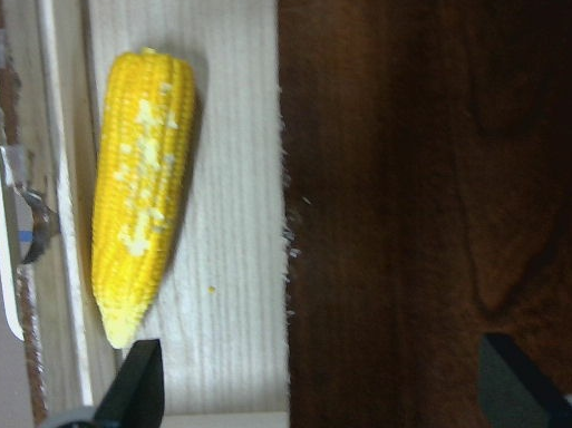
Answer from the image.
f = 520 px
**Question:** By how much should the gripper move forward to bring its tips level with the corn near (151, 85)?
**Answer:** 13.8cm from the fingertips.

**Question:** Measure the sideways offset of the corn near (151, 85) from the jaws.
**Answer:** Should be 8.3cm left.

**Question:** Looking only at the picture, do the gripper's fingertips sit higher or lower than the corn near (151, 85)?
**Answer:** In the picture, the gripper's fingertips appear lower than the corn near (151, 85).

